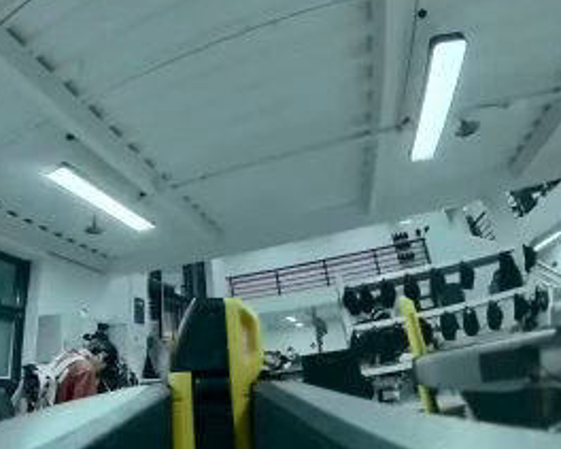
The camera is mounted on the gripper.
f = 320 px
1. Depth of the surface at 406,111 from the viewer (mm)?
Roughly 2443 mm.
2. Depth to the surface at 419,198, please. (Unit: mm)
About 3729 mm from the camera.
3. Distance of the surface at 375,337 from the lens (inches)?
It's about 112.0 in away.
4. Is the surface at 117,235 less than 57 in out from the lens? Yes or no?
No.
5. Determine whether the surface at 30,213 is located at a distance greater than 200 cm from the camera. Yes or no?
Yes.
